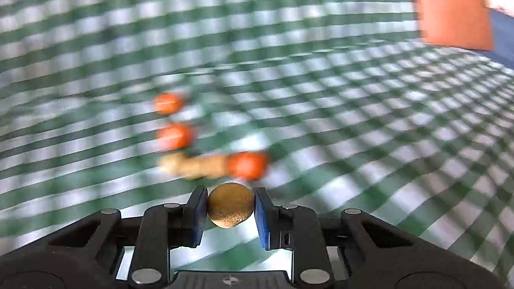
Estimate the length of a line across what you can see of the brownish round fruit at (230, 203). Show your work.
Physical span ≈ 2.2 cm
Edges: (230, 182), (230, 228)
Apparent span = 228 − 182 = 46 px
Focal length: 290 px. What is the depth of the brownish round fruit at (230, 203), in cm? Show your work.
Depth = focal length × physical span ÷ apparent span = 290 × 2.2 ÷ 46 = 13.9 cm
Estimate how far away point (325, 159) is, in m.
0.328
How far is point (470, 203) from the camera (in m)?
0.235
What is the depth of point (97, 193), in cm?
30.9
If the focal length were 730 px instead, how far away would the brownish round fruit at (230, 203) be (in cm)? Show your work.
Depth = focal length × physical span ÷ apparent span = 730 × 2.2 ÷ 46 = 34.9 cm
